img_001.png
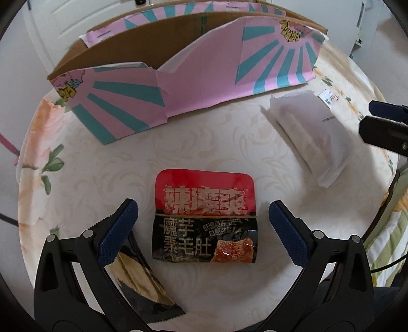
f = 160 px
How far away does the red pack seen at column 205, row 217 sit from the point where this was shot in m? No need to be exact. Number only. 0.10
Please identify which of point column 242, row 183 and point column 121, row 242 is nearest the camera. point column 121, row 242
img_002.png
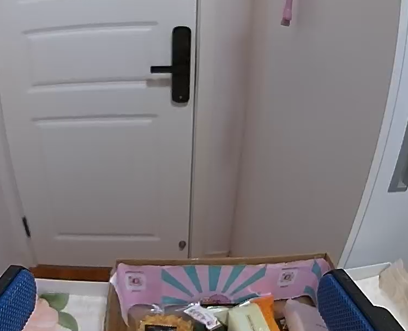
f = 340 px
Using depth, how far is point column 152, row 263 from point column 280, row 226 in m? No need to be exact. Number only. 0.53
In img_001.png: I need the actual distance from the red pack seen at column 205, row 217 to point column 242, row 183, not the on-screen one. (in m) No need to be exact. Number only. 0.04
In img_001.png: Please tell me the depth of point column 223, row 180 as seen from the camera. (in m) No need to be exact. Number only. 0.12
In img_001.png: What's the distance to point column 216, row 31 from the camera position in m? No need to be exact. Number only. 0.08
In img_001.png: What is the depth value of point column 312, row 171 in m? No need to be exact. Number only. 0.12
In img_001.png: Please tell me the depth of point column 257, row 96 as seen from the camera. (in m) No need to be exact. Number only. 0.17
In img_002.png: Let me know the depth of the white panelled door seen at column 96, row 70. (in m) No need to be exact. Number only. 1.11
